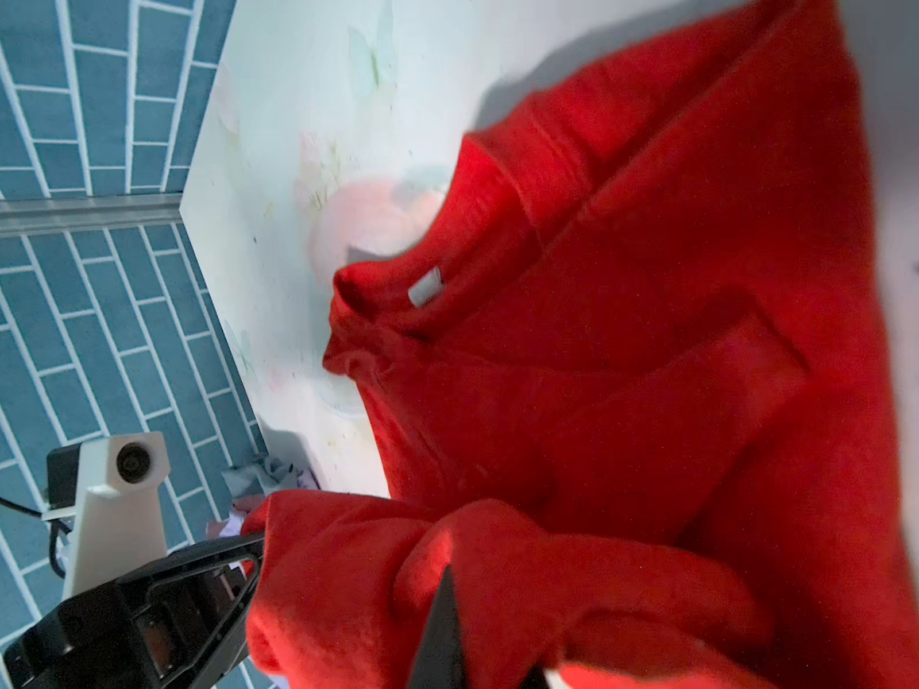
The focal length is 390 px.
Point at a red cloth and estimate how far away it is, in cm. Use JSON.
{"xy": [636, 376], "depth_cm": 12.7}
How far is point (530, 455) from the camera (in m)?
0.164
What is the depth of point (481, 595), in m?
0.076
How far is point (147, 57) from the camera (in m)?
0.341
